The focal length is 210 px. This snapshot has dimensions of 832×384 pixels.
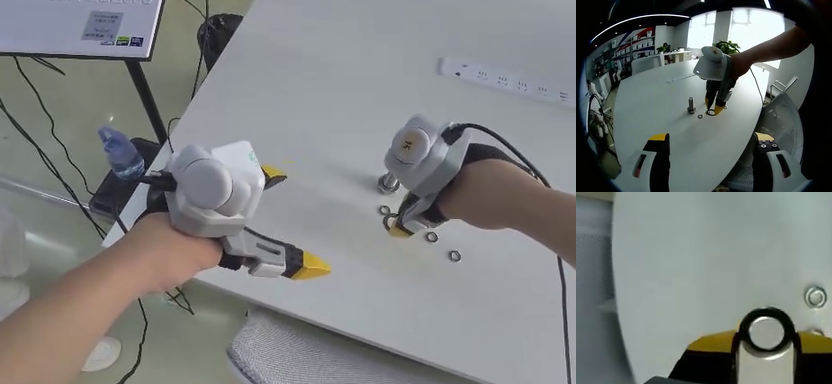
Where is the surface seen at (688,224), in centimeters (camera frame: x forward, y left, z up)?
(19.0, 1.6, 5.9)

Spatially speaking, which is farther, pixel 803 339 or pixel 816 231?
pixel 816 231

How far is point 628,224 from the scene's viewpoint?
0.712 feet

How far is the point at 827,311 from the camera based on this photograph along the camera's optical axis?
151 mm

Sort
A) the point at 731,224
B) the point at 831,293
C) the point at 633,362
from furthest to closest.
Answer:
the point at 633,362 > the point at 731,224 > the point at 831,293

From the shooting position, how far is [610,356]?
0.817ft

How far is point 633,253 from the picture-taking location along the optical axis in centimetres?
21.4

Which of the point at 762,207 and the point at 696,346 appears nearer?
the point at 696,346

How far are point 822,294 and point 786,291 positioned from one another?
0.031 m

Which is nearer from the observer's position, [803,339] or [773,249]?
[803,339]

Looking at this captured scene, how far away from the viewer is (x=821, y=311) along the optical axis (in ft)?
0.502

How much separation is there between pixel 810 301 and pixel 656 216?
16.9 centimetres

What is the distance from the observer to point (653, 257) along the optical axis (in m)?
0.205

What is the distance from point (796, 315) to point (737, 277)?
6.0cm

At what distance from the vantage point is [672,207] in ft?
0.643

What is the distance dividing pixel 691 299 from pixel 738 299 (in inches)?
1.71

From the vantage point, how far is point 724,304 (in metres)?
0.181

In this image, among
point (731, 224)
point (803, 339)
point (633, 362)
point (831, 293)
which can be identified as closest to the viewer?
point (803, 339)

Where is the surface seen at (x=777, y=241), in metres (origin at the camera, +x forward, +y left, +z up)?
(0.162, -0.062, 0.039)

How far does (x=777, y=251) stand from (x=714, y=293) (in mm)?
65

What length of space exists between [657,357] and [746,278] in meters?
0.126

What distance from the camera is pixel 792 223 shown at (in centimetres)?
15.7

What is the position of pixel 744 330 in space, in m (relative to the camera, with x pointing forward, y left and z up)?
(0.127, -0.024, -0.027)
